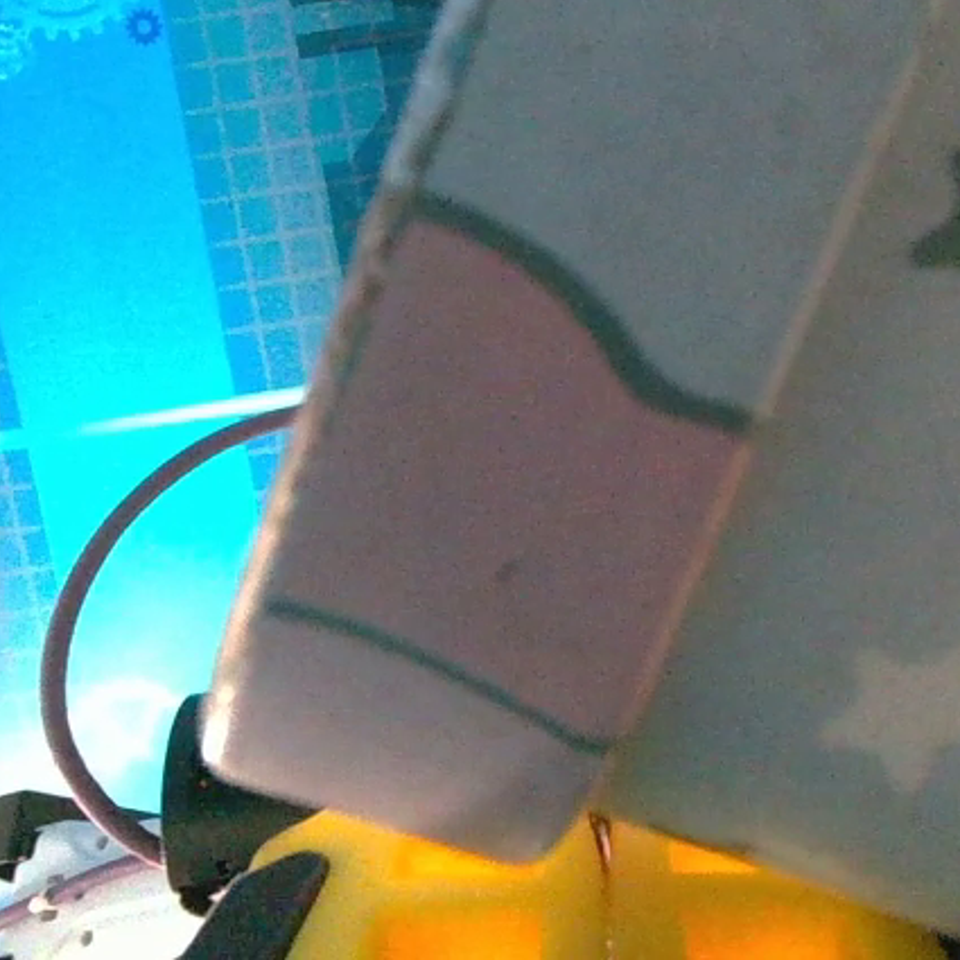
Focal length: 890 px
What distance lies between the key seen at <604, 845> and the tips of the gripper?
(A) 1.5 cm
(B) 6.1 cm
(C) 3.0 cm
(C) 3.0 cm
